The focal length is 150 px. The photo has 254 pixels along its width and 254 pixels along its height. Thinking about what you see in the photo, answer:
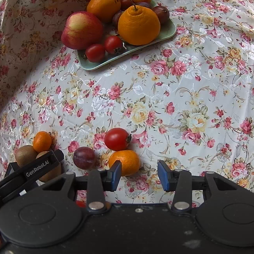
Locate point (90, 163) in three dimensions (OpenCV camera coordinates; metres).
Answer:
(-0.052, 0.052, 0.198)

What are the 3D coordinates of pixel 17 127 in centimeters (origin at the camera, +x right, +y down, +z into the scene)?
(-26.2, 0.0, 27.5)

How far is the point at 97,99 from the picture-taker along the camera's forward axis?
228 mm

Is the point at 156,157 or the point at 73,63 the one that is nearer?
the point at 156,157

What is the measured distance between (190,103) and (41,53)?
33.3 centimetres

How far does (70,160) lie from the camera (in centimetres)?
23.1

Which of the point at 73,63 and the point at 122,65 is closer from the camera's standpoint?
the point at 122,65

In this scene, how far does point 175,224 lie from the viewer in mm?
44

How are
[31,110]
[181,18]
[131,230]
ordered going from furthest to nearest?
[31,110] → [181,18] → [131,230]

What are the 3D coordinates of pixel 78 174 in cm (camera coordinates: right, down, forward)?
(-8.1, 7.9, 22.5)

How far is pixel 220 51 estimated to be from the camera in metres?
0.18

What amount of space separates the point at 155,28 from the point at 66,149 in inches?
9.50

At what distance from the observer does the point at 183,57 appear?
20.0 cm

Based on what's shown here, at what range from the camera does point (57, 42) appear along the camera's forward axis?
0.26 metres

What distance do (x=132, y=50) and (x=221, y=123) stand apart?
17.7 centimetres

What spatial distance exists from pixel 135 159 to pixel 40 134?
0.17m

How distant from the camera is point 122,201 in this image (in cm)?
20.6

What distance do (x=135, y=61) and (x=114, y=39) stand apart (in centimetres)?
5.0

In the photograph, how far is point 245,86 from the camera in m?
0.17

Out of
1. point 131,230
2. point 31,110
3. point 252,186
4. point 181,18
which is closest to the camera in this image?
point 131,230

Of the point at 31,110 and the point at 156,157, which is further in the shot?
the point at 31,110

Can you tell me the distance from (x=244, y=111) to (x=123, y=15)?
0.23 meters

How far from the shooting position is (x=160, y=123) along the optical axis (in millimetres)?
202
